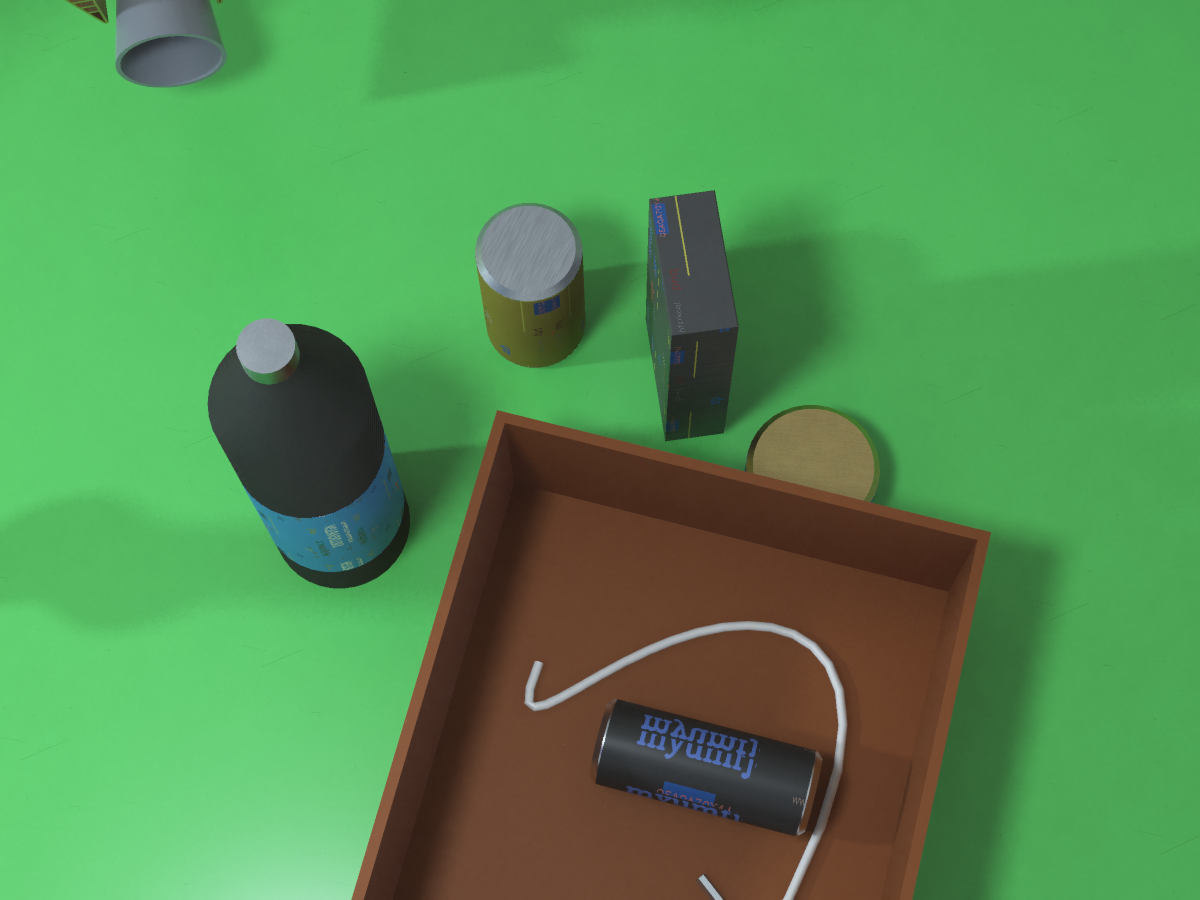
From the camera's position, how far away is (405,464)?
1.382m

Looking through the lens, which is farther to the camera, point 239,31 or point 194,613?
point 239,31

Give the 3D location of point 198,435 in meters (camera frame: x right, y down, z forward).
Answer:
(-0.263, -0.010, 1.390)

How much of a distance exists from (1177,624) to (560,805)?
1.334ft

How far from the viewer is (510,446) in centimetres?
130.4

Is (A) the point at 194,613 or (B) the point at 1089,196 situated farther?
(B) the point at 1089,196

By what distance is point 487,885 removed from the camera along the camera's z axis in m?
1.292

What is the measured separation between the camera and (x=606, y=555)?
1358 millimetres

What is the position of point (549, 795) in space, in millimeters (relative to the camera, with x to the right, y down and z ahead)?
(-31, 213, 1309)

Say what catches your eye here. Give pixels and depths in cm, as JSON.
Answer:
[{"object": "can", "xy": [532, 284], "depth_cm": 129.0}]

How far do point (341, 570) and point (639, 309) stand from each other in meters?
0.270

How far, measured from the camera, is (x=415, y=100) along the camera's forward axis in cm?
146.7

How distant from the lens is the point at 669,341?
4.036 feet

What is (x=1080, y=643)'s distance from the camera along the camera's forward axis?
4.395 feet

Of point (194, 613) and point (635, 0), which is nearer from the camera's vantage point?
point (194, 613)

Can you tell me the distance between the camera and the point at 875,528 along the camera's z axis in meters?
1.267

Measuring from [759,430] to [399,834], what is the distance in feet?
1.119

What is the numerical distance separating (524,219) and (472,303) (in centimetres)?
12.9
